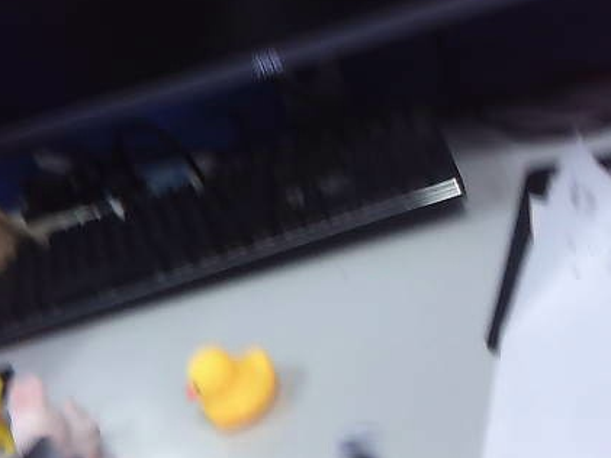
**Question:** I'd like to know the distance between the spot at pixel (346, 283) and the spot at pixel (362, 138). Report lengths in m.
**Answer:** 0.143 m

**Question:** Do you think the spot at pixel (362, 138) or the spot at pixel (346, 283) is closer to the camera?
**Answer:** the spot at pixel (346, 283)

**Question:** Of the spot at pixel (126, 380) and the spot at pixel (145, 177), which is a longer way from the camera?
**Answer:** the spot at pixel (145, 177)

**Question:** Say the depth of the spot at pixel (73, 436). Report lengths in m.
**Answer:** 0.395 m

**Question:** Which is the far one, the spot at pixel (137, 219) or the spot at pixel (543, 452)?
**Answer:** the spot at pixel (137, 219)

